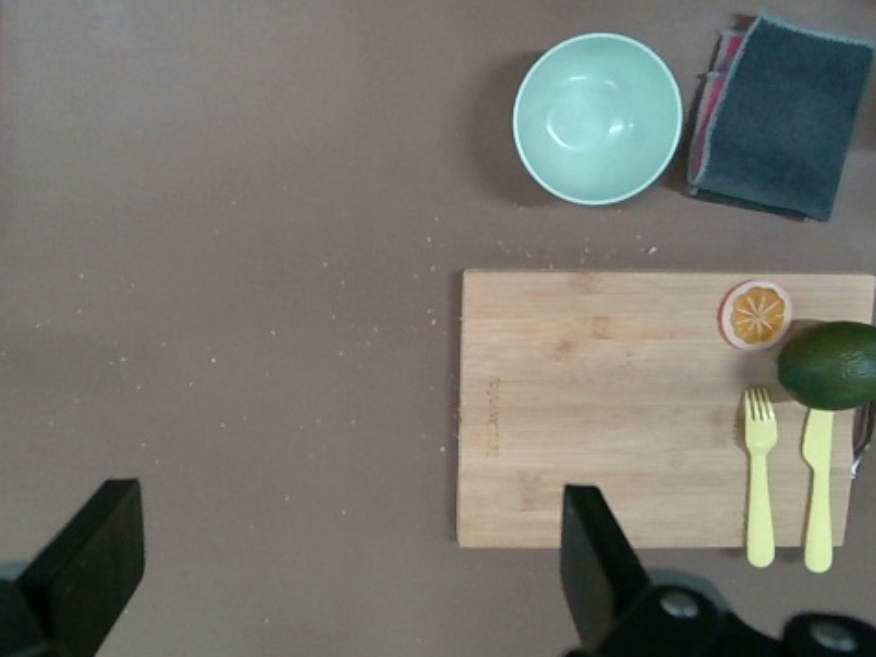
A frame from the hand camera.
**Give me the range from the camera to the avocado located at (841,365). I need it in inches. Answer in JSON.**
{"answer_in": 20.1}

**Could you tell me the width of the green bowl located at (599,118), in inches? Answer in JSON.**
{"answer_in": 4.7}

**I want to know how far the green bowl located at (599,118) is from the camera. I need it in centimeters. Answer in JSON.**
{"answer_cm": 53.7}

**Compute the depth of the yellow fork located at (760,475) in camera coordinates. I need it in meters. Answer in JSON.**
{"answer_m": 0.580}

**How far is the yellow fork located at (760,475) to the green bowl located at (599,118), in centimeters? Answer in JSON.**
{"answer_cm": 32.3}

